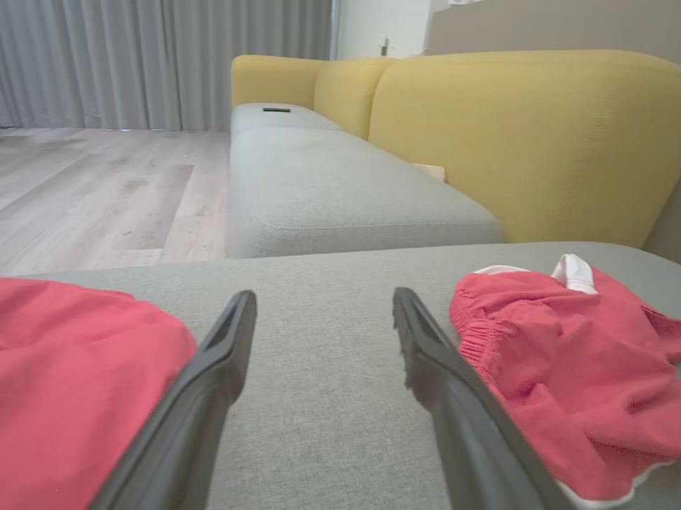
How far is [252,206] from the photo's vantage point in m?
0.70

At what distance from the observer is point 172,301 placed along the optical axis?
1.063 ft

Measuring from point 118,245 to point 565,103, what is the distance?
133.1cm

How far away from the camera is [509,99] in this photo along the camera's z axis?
2.681 ft

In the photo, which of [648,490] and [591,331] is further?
[591,331]

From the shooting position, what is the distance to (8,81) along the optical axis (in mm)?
2806

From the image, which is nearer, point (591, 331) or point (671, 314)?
point (591, 331)

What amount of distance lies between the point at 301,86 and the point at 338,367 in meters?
2.77

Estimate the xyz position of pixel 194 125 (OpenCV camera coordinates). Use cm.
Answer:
(-144.2, -129.0, 340.3)

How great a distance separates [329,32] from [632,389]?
12.728 ft

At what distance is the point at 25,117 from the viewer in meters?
2.95

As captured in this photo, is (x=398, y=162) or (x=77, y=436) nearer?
(x=77, y=436)

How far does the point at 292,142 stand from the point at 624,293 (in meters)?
0.98

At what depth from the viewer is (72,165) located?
6.574 feet

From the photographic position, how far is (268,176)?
81.9cm

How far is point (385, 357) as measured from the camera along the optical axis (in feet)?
0.90

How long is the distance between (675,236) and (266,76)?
259.7 centimetres

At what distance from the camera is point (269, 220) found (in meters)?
0.64

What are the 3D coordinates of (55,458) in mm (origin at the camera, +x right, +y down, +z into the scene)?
(-119, 86, 131)

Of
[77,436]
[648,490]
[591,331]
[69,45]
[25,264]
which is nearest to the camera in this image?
[77,436]

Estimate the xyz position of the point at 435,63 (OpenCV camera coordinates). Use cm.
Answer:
(31.6, -63.8, 118.5)

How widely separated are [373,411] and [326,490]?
0.06 metres

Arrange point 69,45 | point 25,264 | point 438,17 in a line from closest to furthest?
point 25,264, point 438,17, point 69,45
